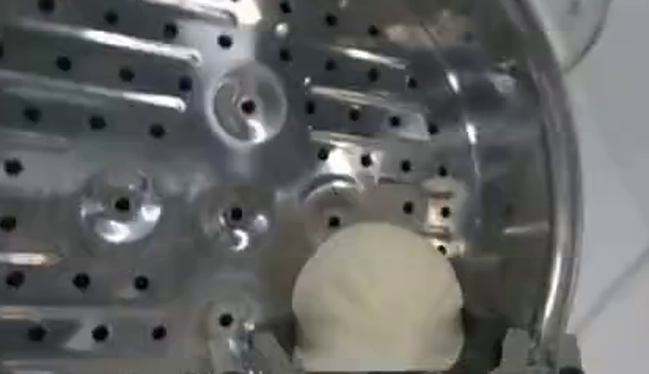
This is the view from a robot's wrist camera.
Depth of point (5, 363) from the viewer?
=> About 8.6 inches.
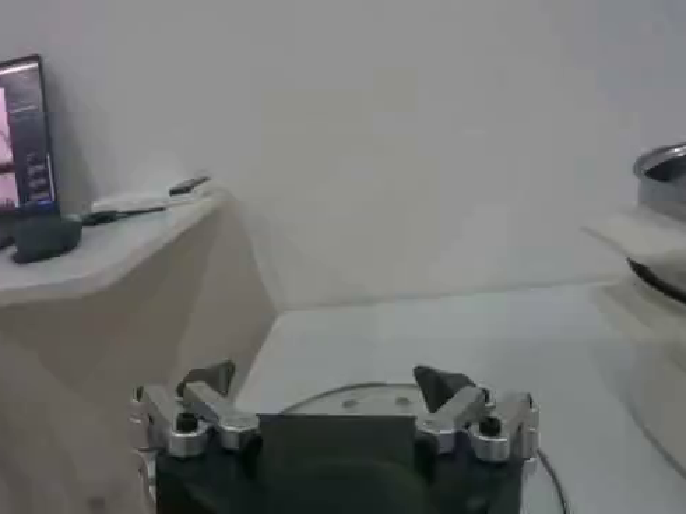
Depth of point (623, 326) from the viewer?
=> About 13.4 inches.
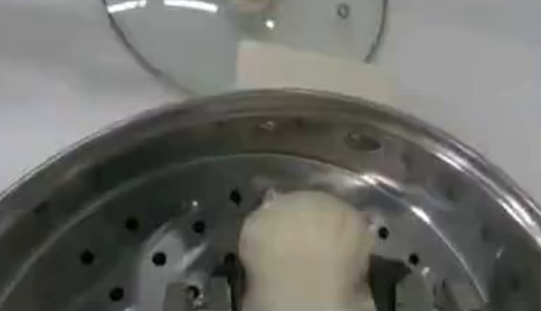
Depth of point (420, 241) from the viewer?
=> About 9.5 inches.
